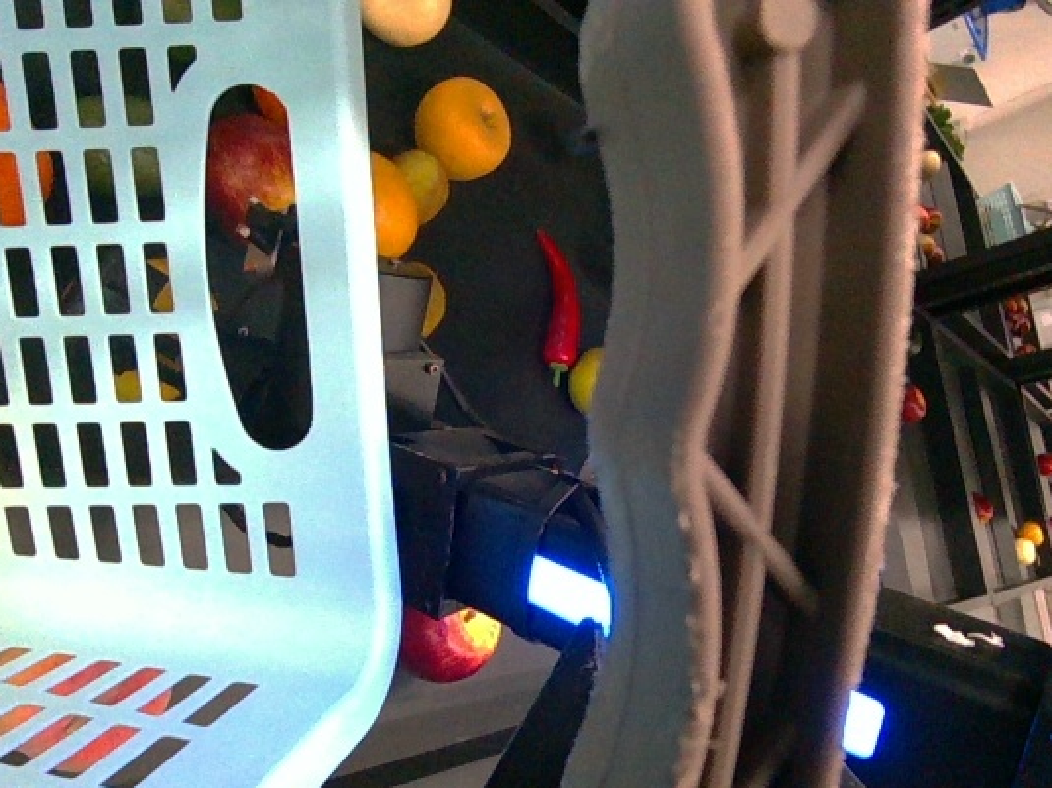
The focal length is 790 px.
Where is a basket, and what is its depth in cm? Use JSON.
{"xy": [174, 588], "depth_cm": 24.3}
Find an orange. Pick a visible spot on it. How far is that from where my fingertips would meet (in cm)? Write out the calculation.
Where the fingertips would meet: at (642, 645), depth ~ 10.2 cm
Orange: at (463, 118), depth ~ 63.8 cm
Ahead = object depth - fingertip depth = 63.8 - 10.2 = 53.6 cm
Right of the fingertips ~ -9.9 cm
Down from the fingertips ~ -31.7 cm
Total distance = sqrt(ahead**2 + right**2 + down**2) = sqrt(53.6**2 + (-9.9)**2 + (-31.7)**2) = 63.1 cm
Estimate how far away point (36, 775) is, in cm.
19.1
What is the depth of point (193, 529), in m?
0.26
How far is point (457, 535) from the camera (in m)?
0.25
